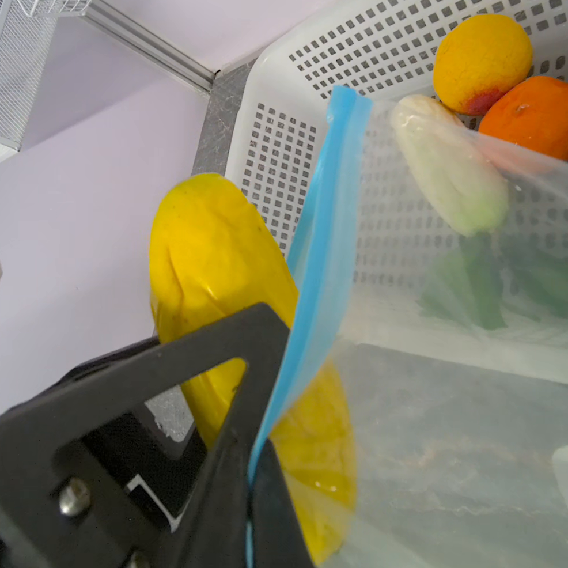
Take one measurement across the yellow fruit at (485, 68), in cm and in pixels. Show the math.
Physical size ~ 5.7 cm
Edges: (452, 31), (506, 92)
Size in the image = sqrt((506 - 452)**2 + (92 - 31)**2) = 81 px
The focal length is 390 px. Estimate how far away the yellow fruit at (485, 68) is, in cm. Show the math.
Depth = focal length * physical size / size in the image = 390 * 5.7 / 81 = 27.4 cm
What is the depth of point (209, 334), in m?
0.10
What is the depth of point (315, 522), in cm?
11.4
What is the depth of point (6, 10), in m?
0.46
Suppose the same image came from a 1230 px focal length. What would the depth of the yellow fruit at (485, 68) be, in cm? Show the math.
Depth = focal length * physical size / size in the image = 1230 * 5.7 / 81 = 86.6 cm
